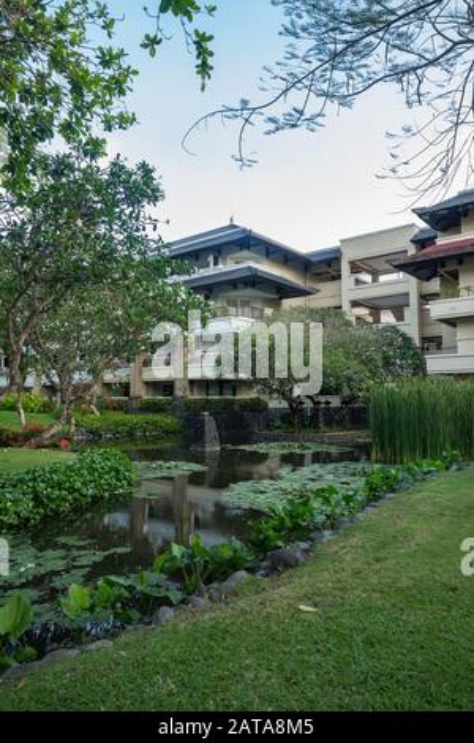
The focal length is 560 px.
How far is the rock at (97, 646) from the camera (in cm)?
307.2
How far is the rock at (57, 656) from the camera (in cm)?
299.1
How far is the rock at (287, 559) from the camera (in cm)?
450.8
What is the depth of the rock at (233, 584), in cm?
404.1
